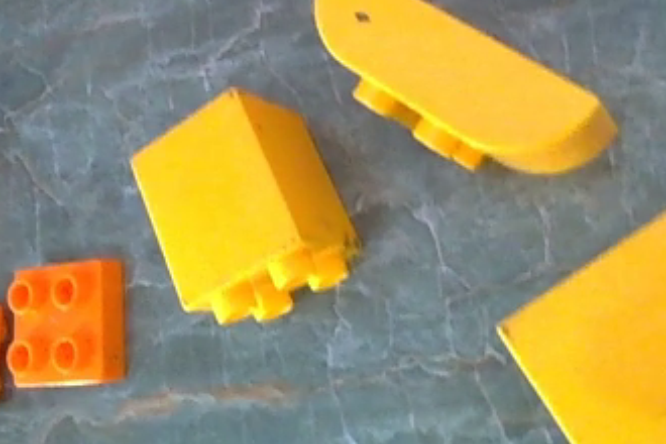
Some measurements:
If the flat-faced block at column 251, row 225 were pulled directly toward the yellow block at column 471, row 99, would it move to the right or left in the image?
right
After mirroring the image horizontally, which of the two has the smaller x coordinate, the yellow block at column 471, row 99 or the flat-faced block at column 251, row 225?
the yellow block
